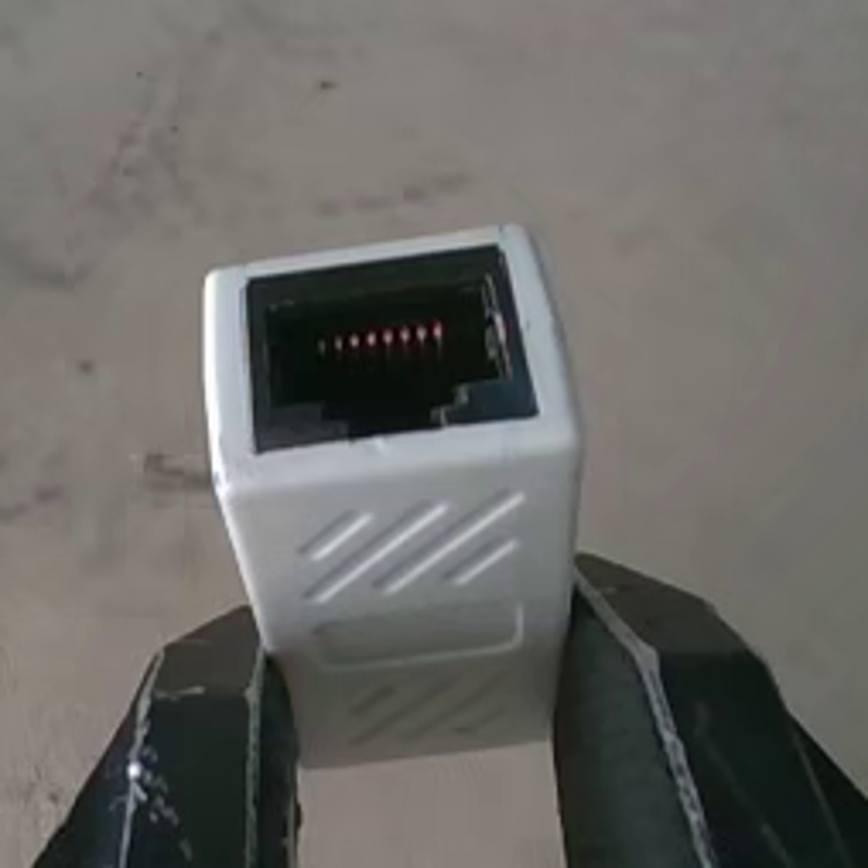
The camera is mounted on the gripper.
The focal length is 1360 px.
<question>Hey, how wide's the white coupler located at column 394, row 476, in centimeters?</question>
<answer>2.1 cm</answer>
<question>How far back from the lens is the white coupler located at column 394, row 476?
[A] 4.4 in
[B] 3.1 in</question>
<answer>[B] 3.1 in</answer>
